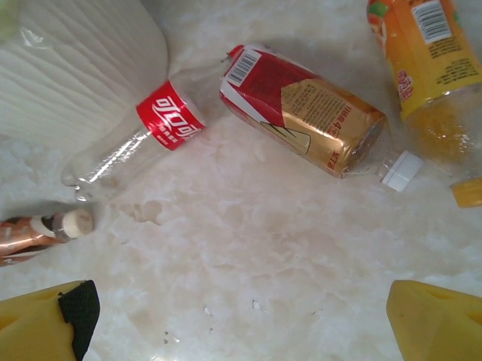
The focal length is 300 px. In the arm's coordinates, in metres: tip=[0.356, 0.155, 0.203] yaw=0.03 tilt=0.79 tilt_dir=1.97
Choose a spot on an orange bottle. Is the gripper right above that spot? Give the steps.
Orange bottle: pixel (425, 60)
Going straight down, the gripper lands at: (314, 276)
Error right in the image ≈ 0.101 m
Error up in the image ≈ 0.157 m
Image right, in the arm's axes = (cos(yaw), sin(yaw)) = (cos(0.03), sin(0.03)) = (1.000, 0.030)
Image up, in the arm's axes = (-sin(yaw), cos(yaw)) = (-0.030, 1.000)
Move = error right × image right + error up × image up = 0.101 × (1.000, 0.030) + 0.157 × (-0.030, 1.000) = (0.096, 0.160) m
New position = tip + move = (0.356, 0.155) + (0.096, 0.160) = (0.452, 0.315) m
Length of the move = √(0.096² + 0.160²) = 0.187 m
Lined up (within 0.02 m)? 0.187 ≥ 0.02, so no
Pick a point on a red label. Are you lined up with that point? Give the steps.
Red label: pixel (162, 120)
Going straight down, the gripper lands at: (314, 276)
Error right in the image ≈ -0.130 m
Error up in the image ≈ 0.148 m
Image right, in the arm's axes = (cos(yaw), sin(yaw)) = (cos(0.03), sin(0.03)) = (1.000, 0.030)
Image up, in the arm's axes = (-sin(yaw), cos(yaw)) = (-0.030, 1.000)
Move = error right × image right + error up × image up = -0.130 × (1.000, 0.030) + 0.148 × (-0.030, 1.000) = (-0.134, 0.144) m
New position = tip + move = (0.356, 0.155) + (-0.134, 0.144) = (0.222, 0.299) m
Length of the move = √((-0.134)² + 0.144²) = 0.197 m
Lined up (within 0.02 m)? 0.197 ≥ 0.02, so no
